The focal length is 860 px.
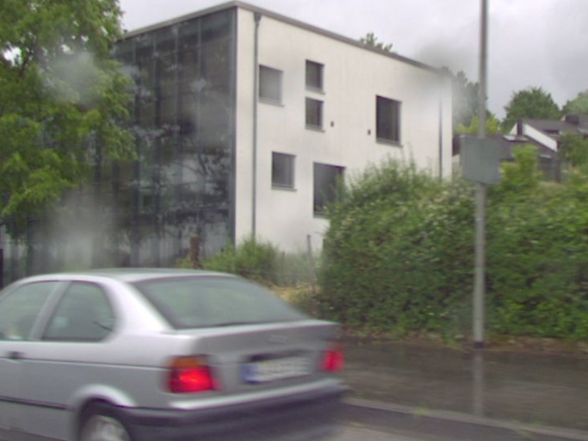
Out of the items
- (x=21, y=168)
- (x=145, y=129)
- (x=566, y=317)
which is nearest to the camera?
(x=566, y=317)

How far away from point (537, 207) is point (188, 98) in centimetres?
2145

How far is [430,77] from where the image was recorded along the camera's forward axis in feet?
132

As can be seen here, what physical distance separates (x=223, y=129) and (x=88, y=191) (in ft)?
17.4

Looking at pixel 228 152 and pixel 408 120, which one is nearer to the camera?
pixel 228 152

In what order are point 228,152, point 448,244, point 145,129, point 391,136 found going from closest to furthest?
point 448,244 < point 228,152 < point 145,129 < point 391,136

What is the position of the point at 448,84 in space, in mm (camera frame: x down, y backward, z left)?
(-6304, -41166, -7359)

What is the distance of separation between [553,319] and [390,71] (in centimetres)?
2705

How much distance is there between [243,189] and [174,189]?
131 inches

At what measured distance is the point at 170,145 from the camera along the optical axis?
3504cm

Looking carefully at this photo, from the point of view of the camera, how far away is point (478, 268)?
12.7 metres

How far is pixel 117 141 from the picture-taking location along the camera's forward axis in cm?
2874

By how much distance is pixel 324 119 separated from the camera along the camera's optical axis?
34.3 metres

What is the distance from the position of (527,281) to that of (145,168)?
976 inches

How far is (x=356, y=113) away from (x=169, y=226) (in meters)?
9.23

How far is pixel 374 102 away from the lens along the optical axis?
3673 centimetres

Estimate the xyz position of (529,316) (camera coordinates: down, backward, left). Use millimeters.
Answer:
(1338, -12308, -3395)

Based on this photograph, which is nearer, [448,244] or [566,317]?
[566,317]

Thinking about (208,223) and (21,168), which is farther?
(208,223)

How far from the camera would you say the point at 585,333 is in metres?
11.4

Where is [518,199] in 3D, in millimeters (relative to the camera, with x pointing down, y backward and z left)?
(-309, -12963, -3395)

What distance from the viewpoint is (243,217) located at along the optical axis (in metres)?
30.6

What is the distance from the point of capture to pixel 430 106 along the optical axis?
39977mm
